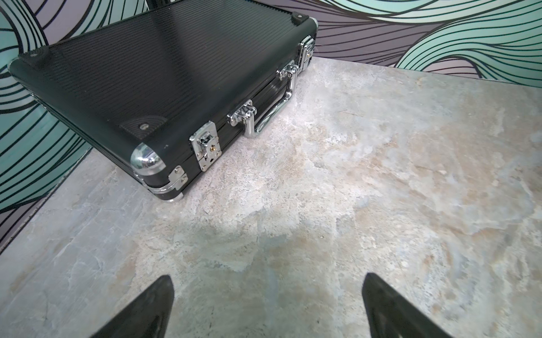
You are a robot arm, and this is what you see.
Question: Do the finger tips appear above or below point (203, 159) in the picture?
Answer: The finger tips appear below point (203, 159) in the picture.

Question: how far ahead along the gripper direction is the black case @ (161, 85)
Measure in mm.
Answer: Approximately 128 mm.

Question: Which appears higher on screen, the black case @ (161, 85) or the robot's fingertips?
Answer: The black case @ (161, 85) is higher in the camera image.

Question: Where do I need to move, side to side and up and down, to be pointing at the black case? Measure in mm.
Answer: 98 mm to the left and 77 mm up to line up with the black case.

